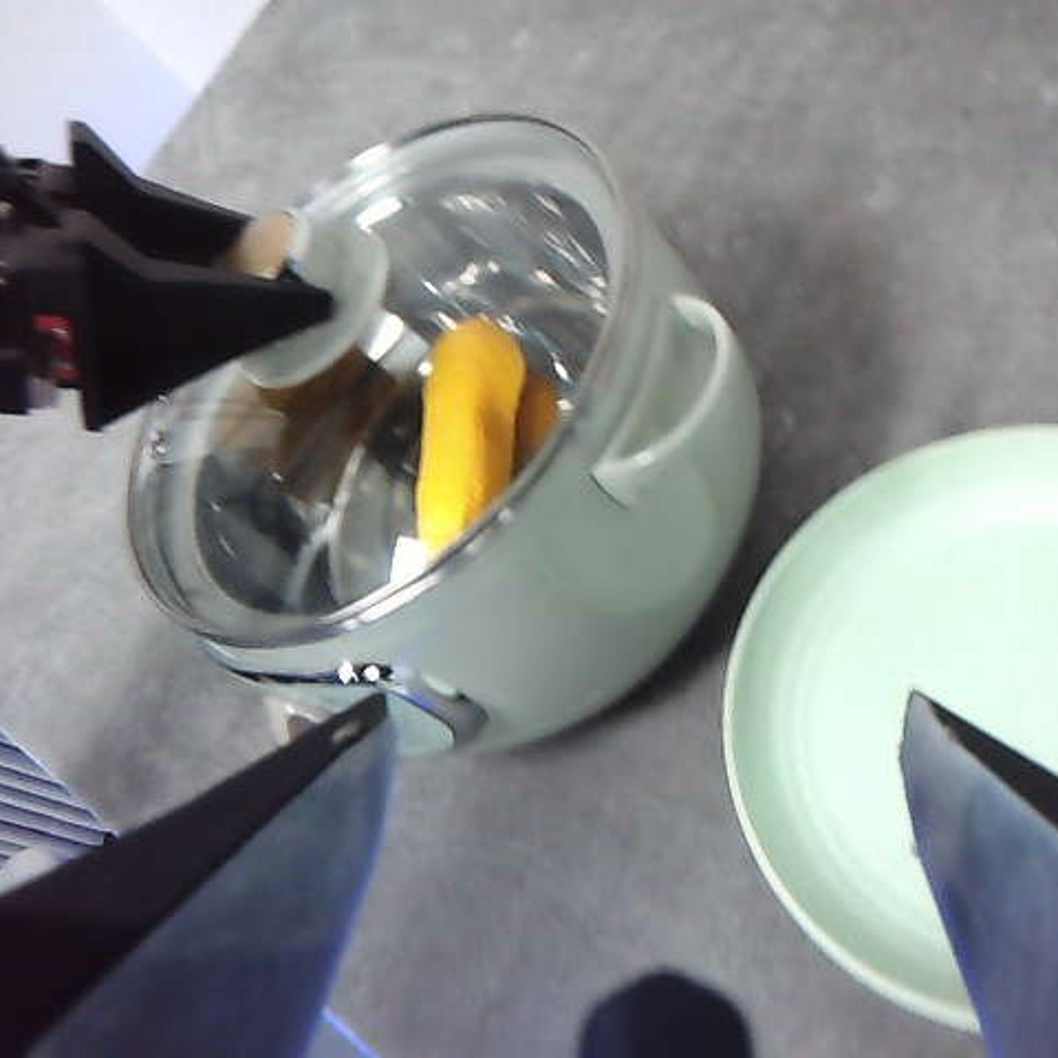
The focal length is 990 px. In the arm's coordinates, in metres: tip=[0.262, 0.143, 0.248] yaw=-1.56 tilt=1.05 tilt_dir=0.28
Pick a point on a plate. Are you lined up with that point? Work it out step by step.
Plate: at (1028, 664)
Where the gripper would land, going straight down: (949, 1003)
Gap right in the image ≈ 0.044 m
Gap up in the image ≈ 0.109 m
Image right, in the arm's axes = (cos(yaw), sin(yaw)) = (cos(-1.56), sin(-1.56)) = (0.011, -1.000)
Image up, in the arm's axes = (-sin(yaw), cos(yaw)) = (1.000, 0.011)
Move = gap right · image right + gap up · image up = 0.044 · (0.011, -1.000) + 0.109 · (1.000, 0.011) = (0.109, -0.043) m
Target = tip + move = (0.262, 0.143) + (0.109, -0.043) = (0.371, 0.100) m
Length of the move = √(0.109² + (-0.043)²) = 0.117 m
Lined up (within 0.02 m)? 0.117 ≥ 0.02, so no
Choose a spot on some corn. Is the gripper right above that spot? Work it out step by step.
Corn: at (468, 433)
Where the gripper would land, going straight down: (949, 1003)
Gap right in the image ≈ -0.147 m
Gap up in the image ≈ 0.214 m
Image right, in the arm's axes = (cos(yaw), sin(yaw)) = (cos(-1.56), sin(-1.56)) = (0.011, -1.000)
Image up, in the arm's axes = (-sin(yaw), cos(yaw)) = (1.000, 0.011)
Move = gap right · image right + gap up · image up = -0.147 · (0.011, -1.000) + 0.214 · (1.000, 0.011) = (0.212, 0.149) m
Target = tip + move = (0.262, 0.143) + (0.212, 0.149) = (0.474, 0.292) m
Length of the move = √(0.212² + 0.149²) = 0.259 m
Lined up (within 0.02 m)? 0.259 ≥ 0.02, so no
